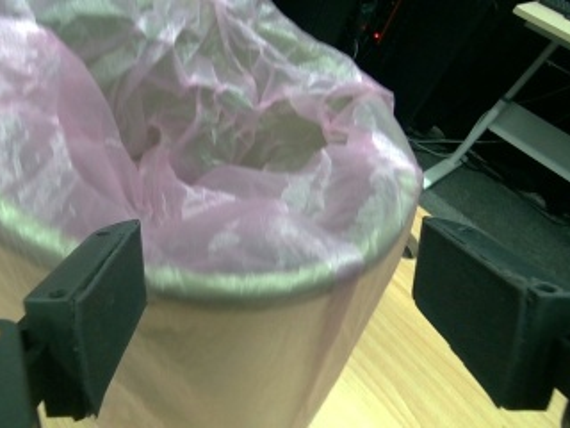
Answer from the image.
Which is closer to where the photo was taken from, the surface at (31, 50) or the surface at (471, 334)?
the surface at (471, 334)
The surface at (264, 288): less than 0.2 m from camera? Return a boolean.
true
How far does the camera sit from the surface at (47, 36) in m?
0.131 m
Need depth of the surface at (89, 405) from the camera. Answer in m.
0.063 m
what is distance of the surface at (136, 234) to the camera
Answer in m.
0.086 m
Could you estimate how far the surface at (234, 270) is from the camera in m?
0.122 m
